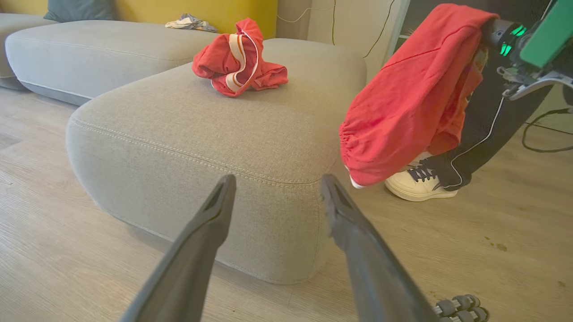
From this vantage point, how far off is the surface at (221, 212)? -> Approximately 85 mm.
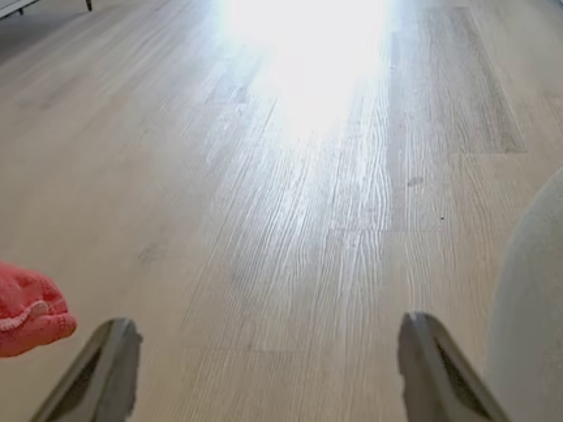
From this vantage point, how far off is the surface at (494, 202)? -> Approximately 1099 mm.
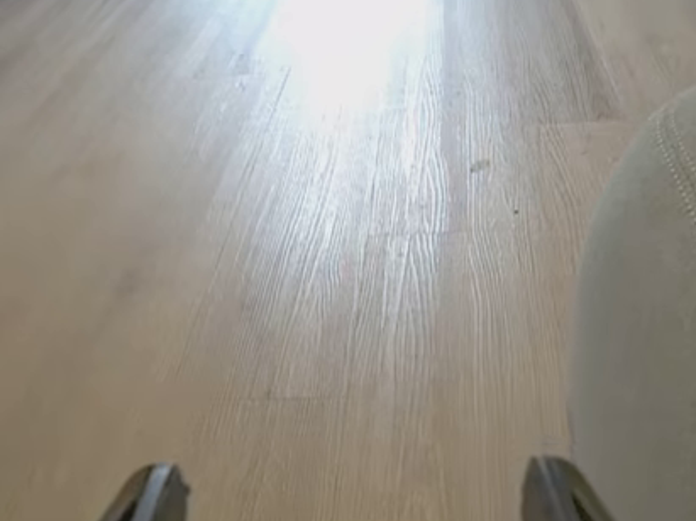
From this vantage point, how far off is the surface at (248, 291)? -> Approximately 973 mm.
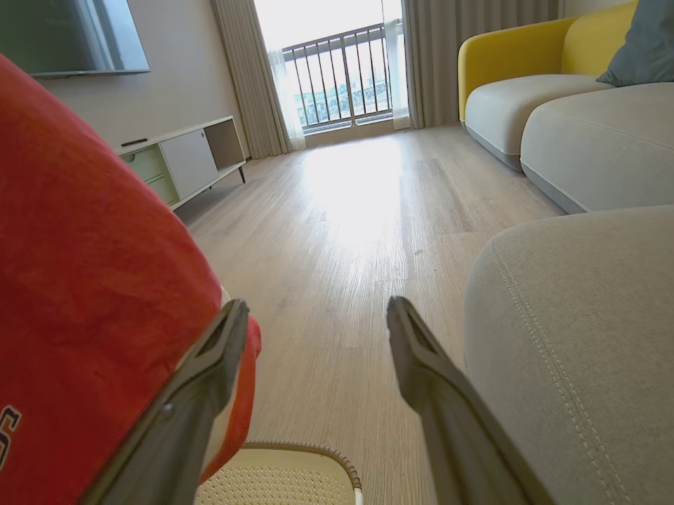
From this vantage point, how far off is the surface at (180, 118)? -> Approximately 2554 mm.
